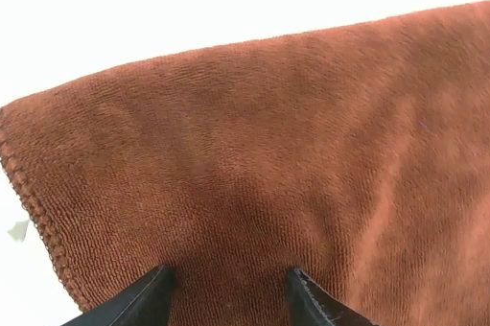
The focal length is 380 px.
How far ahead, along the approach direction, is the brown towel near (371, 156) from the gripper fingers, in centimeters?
2.5
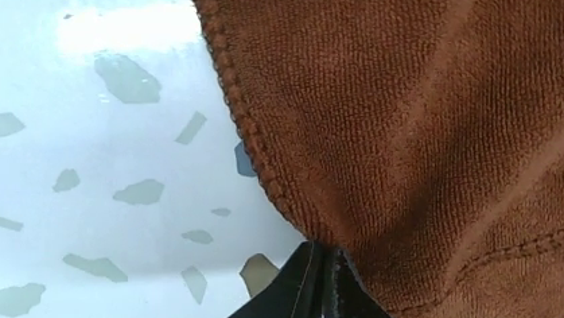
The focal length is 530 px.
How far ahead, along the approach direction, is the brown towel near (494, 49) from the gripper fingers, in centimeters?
2.8
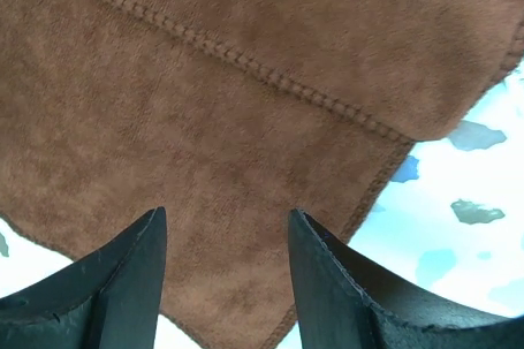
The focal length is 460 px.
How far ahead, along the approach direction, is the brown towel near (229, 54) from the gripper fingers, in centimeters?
6.2
